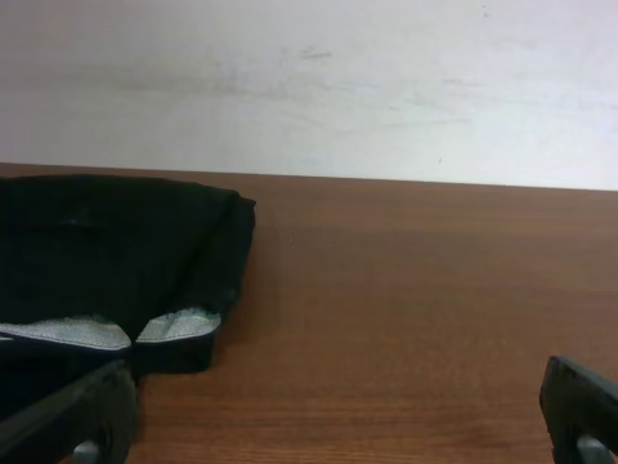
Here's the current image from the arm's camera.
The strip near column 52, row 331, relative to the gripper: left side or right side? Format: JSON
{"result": "left"}
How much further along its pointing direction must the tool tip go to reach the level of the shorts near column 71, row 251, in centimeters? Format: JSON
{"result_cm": 20.2}
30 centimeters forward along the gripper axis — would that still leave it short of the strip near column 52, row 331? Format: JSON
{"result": false}
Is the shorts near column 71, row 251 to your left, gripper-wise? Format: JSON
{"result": true}
